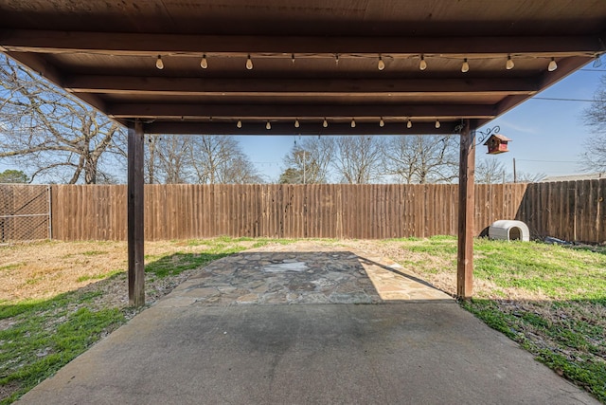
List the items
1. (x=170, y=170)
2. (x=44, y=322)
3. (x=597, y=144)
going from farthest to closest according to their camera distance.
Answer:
(x=170, y=170)
(x=597, y=144)
(x=44, y=322)

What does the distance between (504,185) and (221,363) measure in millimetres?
8598

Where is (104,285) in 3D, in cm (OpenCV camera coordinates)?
(-293, 122, 370)

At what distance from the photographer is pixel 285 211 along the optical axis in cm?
770

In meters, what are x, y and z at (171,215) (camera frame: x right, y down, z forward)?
(-3.95, 0.40, 7.55)

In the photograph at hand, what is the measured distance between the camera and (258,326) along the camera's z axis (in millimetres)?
2441

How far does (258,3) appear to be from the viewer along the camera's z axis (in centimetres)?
144

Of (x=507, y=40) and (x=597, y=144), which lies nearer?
(x=507, y=40)

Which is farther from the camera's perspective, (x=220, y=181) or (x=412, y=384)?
(x=220, y=181)

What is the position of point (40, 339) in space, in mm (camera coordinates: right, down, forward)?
(-2342, 1215, 2234)

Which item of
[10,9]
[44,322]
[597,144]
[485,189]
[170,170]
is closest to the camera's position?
[10,9]

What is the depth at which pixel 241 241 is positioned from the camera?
730cm

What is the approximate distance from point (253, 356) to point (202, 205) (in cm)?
633

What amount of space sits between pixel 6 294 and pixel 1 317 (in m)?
1.00

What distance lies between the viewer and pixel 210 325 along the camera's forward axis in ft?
8.13

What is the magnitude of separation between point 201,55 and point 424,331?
2.95 meters

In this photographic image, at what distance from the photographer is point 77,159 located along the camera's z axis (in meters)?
9.95

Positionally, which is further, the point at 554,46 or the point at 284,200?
the point at 284,200

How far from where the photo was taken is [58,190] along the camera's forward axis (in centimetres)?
734

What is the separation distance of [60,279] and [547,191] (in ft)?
35.7

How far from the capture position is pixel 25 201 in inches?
277

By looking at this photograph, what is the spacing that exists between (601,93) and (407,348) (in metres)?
12.2

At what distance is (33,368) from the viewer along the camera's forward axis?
1832mm
